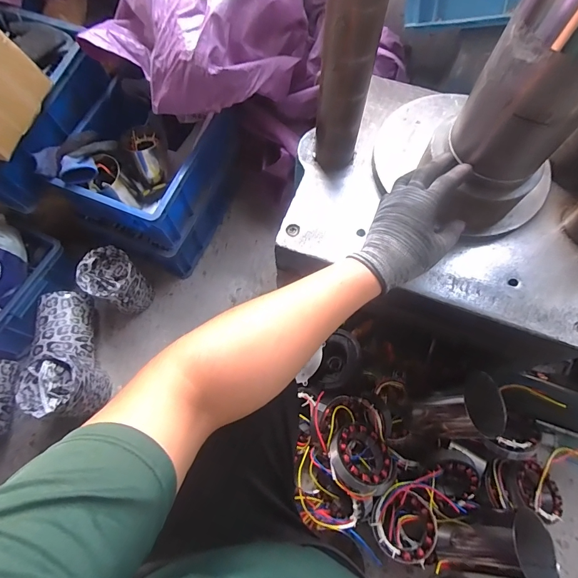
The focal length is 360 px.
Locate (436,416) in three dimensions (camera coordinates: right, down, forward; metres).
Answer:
(0.319, 0.277, 0.779)

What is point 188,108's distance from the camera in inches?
26.91

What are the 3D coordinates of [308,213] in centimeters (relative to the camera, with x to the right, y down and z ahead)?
(3.0, -11.6, 55.3)

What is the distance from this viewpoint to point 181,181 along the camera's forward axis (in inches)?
30.43

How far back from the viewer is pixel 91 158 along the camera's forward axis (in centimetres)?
77.7

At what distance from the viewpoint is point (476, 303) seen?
1.647ft

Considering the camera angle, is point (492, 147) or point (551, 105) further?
point (492, 147)

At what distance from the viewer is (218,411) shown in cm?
34.9

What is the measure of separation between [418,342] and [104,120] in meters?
0.92

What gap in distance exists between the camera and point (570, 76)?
0.32 metres

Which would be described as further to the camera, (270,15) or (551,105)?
(270,15)

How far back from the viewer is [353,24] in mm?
381

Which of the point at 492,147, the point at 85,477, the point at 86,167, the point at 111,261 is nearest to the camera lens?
the point at 85,477

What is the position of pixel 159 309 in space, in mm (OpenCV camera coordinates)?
(-343, 54, 955)

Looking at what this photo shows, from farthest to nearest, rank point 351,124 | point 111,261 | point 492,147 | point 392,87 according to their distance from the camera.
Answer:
point 111,261 → point 392,87 → point 351,124 → point 492,147

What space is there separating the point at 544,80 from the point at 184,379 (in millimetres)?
430

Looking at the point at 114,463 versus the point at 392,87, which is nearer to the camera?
the point at 114,463

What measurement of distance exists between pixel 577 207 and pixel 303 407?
0.58m

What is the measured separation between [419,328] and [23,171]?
3.082 feet

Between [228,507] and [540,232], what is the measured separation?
574 mm

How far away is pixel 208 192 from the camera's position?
0.91 metres

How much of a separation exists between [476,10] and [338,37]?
37.4 centimetres

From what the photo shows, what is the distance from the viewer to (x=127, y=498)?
0.807 feet
